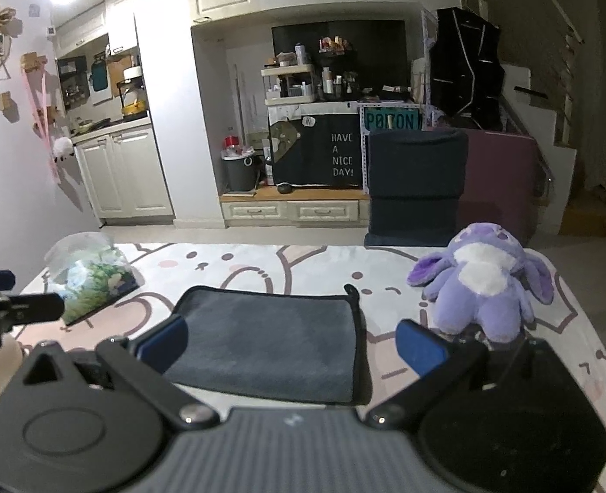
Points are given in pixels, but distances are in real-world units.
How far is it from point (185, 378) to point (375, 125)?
1.857m

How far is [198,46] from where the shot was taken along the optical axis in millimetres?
1778

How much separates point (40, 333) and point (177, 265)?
332mm

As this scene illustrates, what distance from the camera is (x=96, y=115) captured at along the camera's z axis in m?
2.538

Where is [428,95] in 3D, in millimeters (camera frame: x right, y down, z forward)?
(745, -885, 1651)

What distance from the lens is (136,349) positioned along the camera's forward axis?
0.092 m

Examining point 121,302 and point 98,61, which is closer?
point 121,302

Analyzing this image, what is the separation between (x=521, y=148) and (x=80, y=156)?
3.337m

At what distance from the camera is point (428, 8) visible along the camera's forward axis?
1370 millimetres

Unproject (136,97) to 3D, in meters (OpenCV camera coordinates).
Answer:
(-1.351, -1.224, 2.186)

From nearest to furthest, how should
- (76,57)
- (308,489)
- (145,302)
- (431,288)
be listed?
1. (308,489)
2. (431,288)
3. (145,302)
4. (76,57)

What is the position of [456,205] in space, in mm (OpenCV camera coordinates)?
(614, -161, 1177)

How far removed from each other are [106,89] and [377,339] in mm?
3237

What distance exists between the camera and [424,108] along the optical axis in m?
1.758

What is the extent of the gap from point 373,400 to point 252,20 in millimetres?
2254

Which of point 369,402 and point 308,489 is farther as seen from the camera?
point 369,402

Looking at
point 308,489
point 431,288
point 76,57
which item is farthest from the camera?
point 76,57

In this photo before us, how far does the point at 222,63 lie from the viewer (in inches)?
83.06

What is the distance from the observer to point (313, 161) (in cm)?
213.3

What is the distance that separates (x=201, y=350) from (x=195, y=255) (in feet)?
0.940

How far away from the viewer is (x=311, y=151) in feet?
6.892

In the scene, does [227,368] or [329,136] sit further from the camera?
[329,136]

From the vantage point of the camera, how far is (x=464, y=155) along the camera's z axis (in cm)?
106.7
